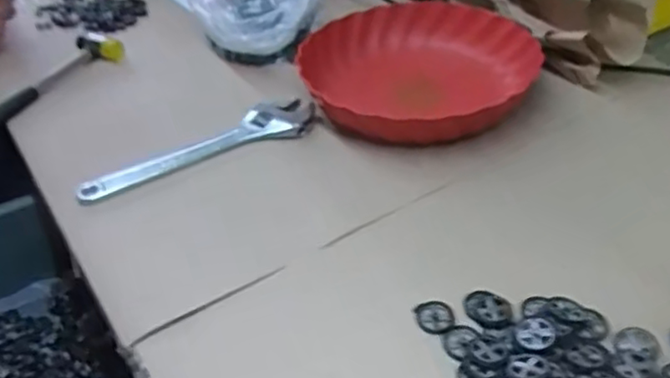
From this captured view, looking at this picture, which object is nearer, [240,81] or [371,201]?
[371,201]

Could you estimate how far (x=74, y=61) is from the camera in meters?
0.810

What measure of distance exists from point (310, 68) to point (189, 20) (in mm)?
255

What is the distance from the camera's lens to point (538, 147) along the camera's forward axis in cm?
62.0

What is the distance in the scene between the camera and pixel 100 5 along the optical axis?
0.944m

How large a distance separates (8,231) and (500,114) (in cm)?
53.5

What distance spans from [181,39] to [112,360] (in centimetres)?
40.5

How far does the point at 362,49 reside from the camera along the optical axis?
2.528 feet

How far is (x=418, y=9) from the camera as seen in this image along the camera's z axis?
0.783 metres

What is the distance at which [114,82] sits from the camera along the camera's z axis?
2.546 ft

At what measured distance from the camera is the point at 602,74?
700 mm

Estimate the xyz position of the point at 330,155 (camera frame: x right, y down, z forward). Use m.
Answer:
(-0.005, -0.033, 0.664)

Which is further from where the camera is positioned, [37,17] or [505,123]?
[37,17]

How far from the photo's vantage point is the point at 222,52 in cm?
78.3

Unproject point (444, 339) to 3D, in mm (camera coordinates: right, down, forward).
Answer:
(77, 106, 471)

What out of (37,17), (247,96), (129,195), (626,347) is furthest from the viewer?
(37,17)

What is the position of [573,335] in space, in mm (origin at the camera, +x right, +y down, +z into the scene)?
(161, 99, 453)

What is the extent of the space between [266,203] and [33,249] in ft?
0.967

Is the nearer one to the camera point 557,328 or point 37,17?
point 557,328

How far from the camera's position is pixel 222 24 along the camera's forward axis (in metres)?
0.734

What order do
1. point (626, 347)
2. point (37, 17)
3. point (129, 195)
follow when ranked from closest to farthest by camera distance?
point (626, 347) → point (129, 195) → point (37, 17)

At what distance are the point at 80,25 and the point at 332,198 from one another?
486mm

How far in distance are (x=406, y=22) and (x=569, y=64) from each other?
193 mm
